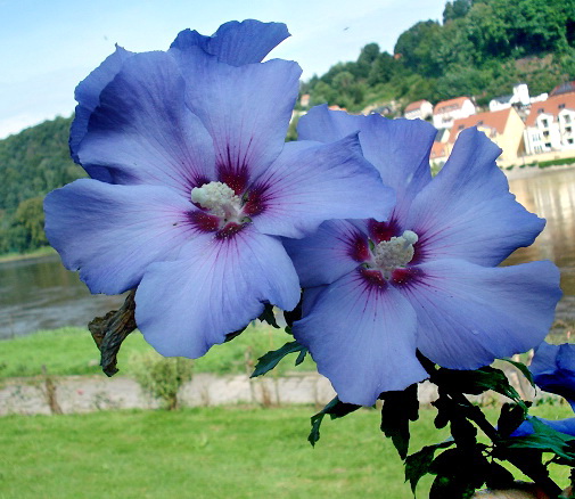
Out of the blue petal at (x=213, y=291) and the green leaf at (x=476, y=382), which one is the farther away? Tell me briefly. It would be the green leaf.
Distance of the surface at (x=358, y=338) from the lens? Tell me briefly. 0.309 m from the camera.
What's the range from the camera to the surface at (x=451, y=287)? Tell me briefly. Depth: 0.325 m.
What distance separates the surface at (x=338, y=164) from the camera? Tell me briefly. Around 0.298 m.
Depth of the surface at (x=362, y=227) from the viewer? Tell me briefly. Estimated at 0.334 m.
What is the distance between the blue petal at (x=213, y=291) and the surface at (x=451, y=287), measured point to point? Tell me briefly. My estimate is 0.077 m.
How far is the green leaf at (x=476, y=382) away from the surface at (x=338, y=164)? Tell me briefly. They're about 0.097 m apart.
